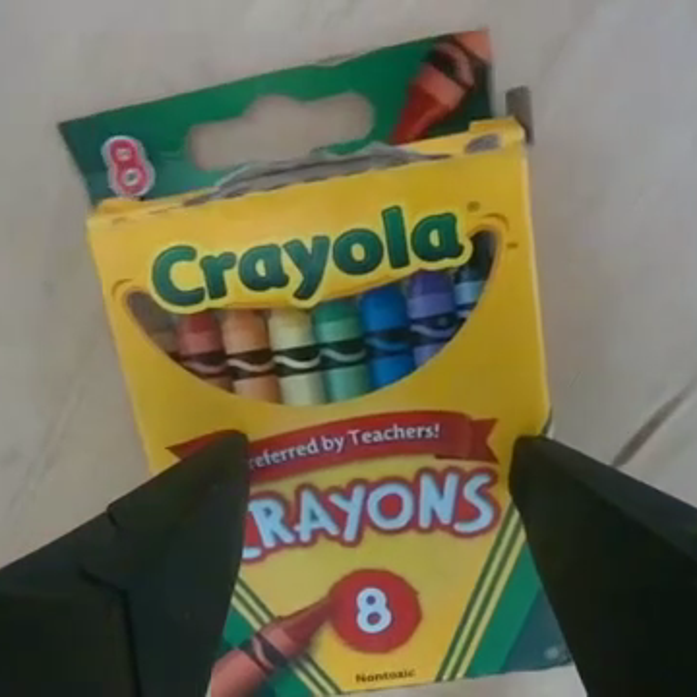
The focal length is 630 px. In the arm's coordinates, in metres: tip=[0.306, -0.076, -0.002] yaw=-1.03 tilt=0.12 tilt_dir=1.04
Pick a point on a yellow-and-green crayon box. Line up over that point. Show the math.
Yellow-and-green crayon box: pixel (343, 345)
Where the gripper would land: (383, 463)
Gap right in the picture ≈ -0.006 m
Gap up in the picture ≈ 0.022 m
Picture right, in the arm's axes = (cos(yaw), sin(yaw)) = (cos(-1.03), sin(-1.03)) = (0.515, -0.857)
Picture up, in the arm's axes = (-sin(yaw), cos(yaw)) = (0.857, 0.515)
Move = gap right × picture right + gap up × picture up = -0.006 × (0.515, -0.857) + 0.022 × (0.857, 0.515) = (0.016, 0.016) m
Goal = tip + move = (0.306, -0.076) + (0.016, 0.016) = (0.322, -0.060) m
Length of the move = √(0.016² + 0.016²) = 0.023 m
Lined up before moving (within 0.02 m)? 0.023 ≥ 0.02, so no
